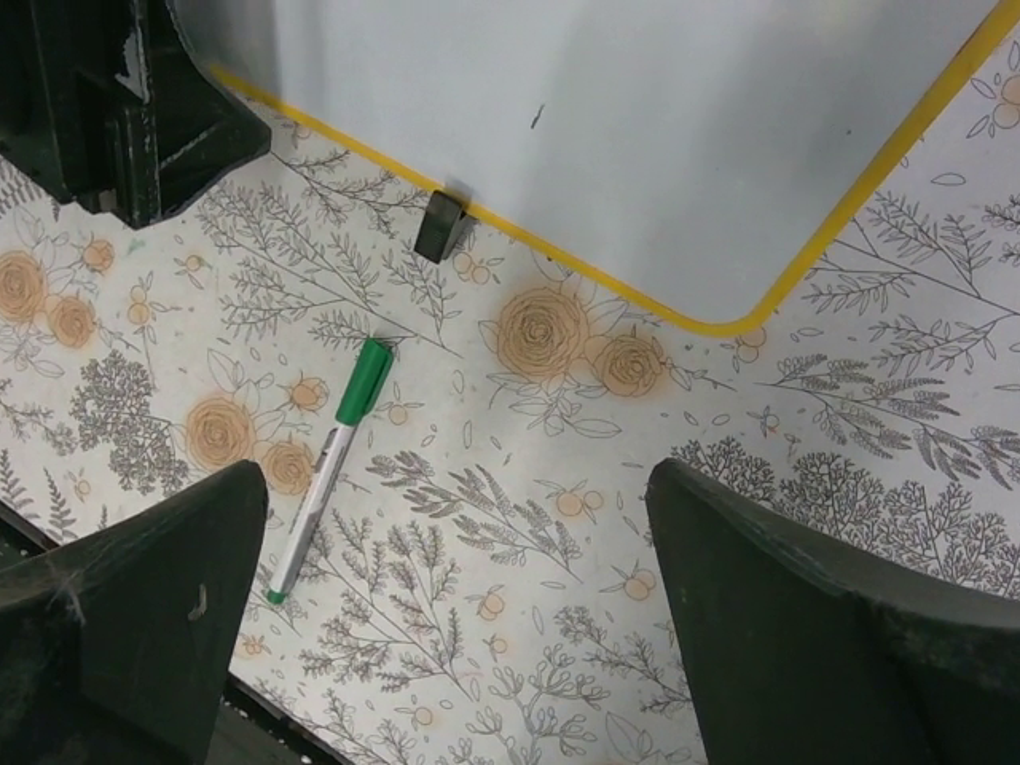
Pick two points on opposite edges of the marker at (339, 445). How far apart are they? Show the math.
Physical size: about 14.1 cm
Edges: (277, 603), (381, 343)
Size in pixels = sqrt((381 - 277)^2 + (603 - 343)^2) = 280 px
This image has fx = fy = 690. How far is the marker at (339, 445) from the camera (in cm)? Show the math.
Depth = focal length * physical size / size in pixels = 690 * 14.1 / 280 = 34.7 cm
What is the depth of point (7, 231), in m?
0.38
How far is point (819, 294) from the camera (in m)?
0.28
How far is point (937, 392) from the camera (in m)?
0.27
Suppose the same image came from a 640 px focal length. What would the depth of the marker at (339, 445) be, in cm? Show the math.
Depth = focal length * physical size / size in pixels = 640 * 14.1 / 280 = 32.2 cm
